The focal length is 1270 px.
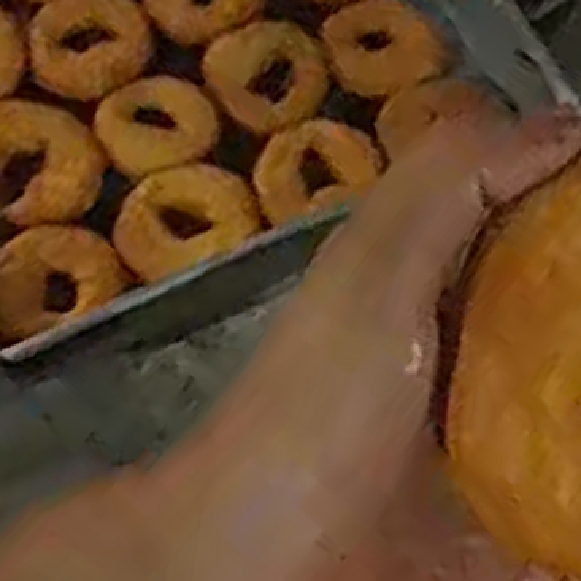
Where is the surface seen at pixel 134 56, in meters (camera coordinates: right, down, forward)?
(-0.112, -0.168, 0.898)

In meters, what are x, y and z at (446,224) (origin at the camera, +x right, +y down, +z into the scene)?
(0.031, -0.013, 0.255)

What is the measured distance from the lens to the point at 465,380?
0.837 ft

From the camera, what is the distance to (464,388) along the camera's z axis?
255mm

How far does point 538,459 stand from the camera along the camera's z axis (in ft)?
0.839

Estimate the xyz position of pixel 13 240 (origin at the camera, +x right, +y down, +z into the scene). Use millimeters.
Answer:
(-175, -32, 802)

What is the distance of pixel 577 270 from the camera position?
253mm

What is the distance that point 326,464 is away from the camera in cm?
24.7

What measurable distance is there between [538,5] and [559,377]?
2.365 feet

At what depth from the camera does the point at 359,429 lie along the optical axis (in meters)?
0.251

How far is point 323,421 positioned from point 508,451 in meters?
0.037

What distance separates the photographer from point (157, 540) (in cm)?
24.8

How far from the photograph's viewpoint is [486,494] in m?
0.254

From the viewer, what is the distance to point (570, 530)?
0.263 m
